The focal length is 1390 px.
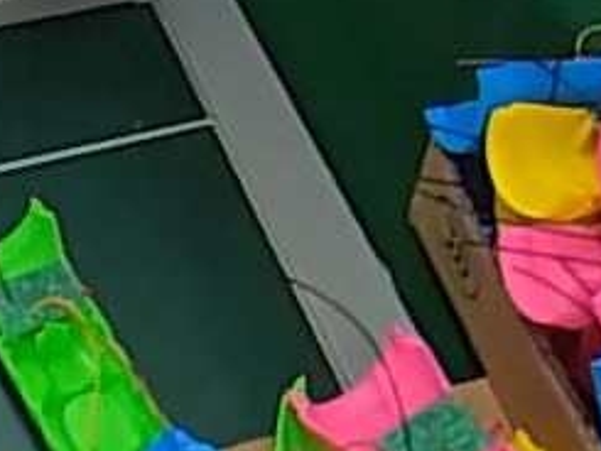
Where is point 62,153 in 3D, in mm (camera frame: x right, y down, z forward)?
(-111, -34, 644)

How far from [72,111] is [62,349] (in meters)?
0.150

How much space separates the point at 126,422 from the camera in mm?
532

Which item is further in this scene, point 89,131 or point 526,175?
point 89,131

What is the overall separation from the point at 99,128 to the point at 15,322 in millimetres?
128

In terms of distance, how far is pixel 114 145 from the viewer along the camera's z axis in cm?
64.8

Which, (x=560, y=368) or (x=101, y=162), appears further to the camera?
(x=101, y=162)

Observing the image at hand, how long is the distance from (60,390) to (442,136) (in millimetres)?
177

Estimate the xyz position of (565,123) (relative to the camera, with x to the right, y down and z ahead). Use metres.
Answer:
(0.097, -0.038, 0.521)

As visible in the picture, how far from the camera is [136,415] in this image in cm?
53.3

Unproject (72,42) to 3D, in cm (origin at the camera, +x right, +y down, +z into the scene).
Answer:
(-11.6, -9.3, 70.2)

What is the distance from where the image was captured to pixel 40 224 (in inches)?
23.28

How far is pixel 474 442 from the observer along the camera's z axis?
0.460 m

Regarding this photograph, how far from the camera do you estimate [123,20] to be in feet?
2.309

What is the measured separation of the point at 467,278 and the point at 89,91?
0.730 feet

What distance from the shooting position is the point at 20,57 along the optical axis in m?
0.690

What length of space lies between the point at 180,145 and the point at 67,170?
54mm

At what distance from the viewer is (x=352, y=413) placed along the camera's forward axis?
1.684 ft

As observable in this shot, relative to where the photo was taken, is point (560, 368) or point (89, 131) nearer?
point (560, 368)

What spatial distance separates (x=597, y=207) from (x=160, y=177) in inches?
9.74

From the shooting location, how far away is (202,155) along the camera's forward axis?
66.2 cm
